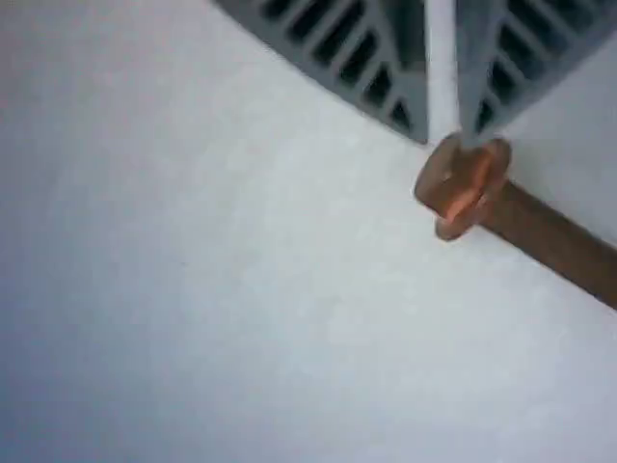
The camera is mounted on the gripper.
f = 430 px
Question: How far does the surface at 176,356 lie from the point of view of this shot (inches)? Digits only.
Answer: 7.0

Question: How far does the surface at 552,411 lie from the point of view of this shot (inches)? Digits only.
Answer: 6.5

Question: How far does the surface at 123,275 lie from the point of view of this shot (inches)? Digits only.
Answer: 7.7

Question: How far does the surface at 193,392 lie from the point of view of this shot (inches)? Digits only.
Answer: 6.7

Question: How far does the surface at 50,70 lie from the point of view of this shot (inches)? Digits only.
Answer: 9.5

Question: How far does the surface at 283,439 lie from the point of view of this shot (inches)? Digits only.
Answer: 6.4

